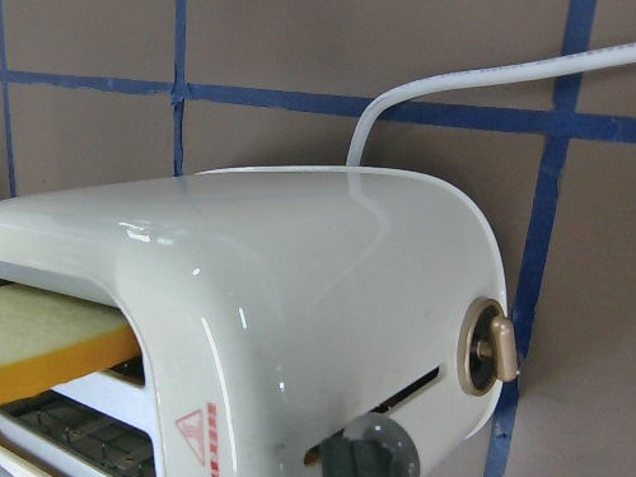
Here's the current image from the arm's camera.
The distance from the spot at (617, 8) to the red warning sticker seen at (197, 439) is 21.3 centimeters.
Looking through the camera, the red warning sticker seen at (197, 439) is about 16.2 centimeters away.
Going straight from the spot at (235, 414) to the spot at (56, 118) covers 41.4 centimeters.
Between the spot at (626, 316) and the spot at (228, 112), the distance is 24.3 centimeters.
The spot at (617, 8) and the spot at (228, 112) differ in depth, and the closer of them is the spot at (617, 8).
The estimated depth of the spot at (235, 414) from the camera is 15.1 centimeters.
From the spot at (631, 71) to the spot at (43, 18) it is 43.6 centimeters.
